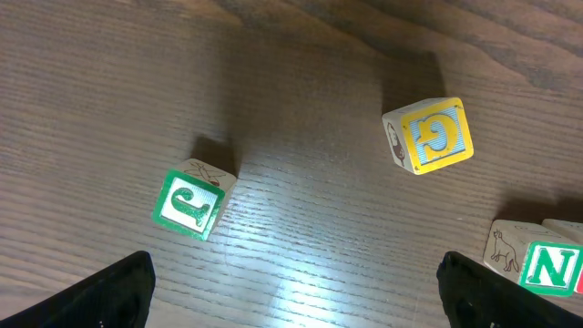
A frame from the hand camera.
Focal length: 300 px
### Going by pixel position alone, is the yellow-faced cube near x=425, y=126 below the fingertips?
no

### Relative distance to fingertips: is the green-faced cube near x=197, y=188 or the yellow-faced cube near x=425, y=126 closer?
green-faced cube

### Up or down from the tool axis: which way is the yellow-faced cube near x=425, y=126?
up

